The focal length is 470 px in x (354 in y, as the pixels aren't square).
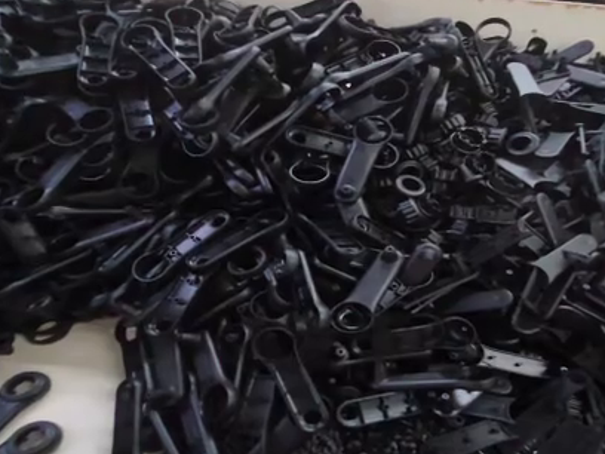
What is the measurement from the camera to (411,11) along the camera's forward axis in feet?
1.57

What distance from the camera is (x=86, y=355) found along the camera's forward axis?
41.8cm

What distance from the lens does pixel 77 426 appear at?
359mm

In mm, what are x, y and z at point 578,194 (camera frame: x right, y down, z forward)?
(243, -37, 384)

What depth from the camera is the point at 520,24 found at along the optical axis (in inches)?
19.03

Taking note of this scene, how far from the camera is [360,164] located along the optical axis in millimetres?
379

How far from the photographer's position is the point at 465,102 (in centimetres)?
42.7

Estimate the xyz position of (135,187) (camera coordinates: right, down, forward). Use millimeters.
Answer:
(-144, -45, 435)

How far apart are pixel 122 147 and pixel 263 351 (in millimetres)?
255

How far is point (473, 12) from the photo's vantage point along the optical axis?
47.0 cm

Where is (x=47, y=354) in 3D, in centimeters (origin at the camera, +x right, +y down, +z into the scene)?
(-21.1, 14.3, 42.0)

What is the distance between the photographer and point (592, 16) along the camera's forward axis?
45.9 cm

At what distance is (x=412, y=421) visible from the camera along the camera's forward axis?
0.34m
